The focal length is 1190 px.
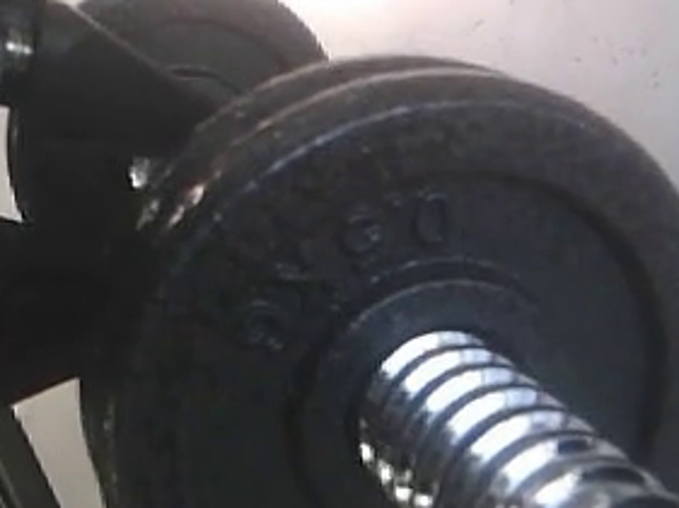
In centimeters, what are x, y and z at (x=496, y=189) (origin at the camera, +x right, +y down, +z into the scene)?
(2.0, -0.8, 15.1)

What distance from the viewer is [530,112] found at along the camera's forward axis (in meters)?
0.150

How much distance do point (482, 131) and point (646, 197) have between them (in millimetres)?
27

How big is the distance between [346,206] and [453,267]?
0.058ft

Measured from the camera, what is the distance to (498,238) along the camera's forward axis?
6.06 inches

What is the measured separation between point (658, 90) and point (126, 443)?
15.3cm

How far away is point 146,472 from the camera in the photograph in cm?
14.7

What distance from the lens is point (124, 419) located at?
0.474 feet

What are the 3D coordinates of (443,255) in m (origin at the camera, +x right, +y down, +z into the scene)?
(0.013, 0.000, 0.151)

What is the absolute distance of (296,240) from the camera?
0.467ft

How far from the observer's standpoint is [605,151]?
0.509 ft

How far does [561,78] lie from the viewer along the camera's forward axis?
276mm

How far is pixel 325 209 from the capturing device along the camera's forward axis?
0.467ft

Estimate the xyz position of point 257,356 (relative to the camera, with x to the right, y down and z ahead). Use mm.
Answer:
(-10, 13, 146)

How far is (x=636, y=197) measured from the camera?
159 millimetres

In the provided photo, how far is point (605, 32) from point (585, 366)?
0.122 metres
